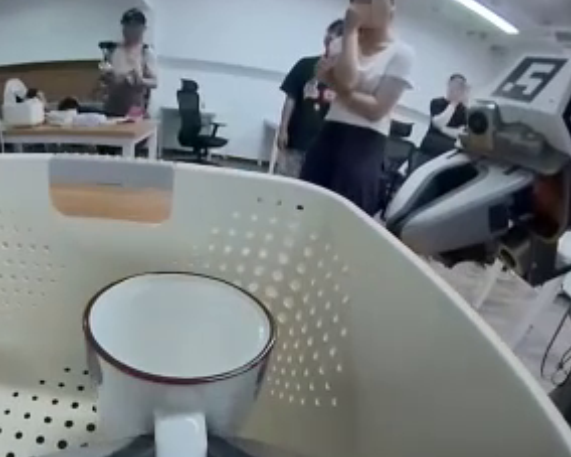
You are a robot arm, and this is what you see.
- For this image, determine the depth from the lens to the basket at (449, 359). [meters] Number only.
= 0.088
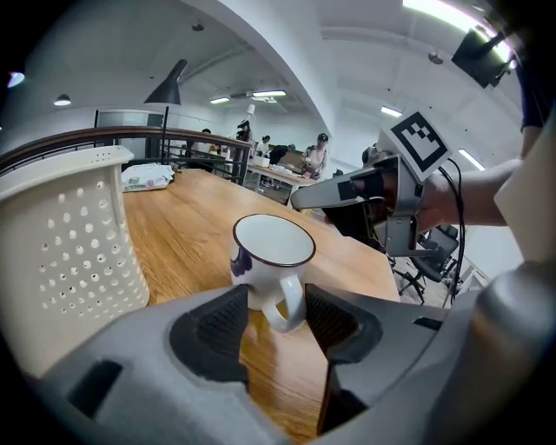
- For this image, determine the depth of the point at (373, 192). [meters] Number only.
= 0.111
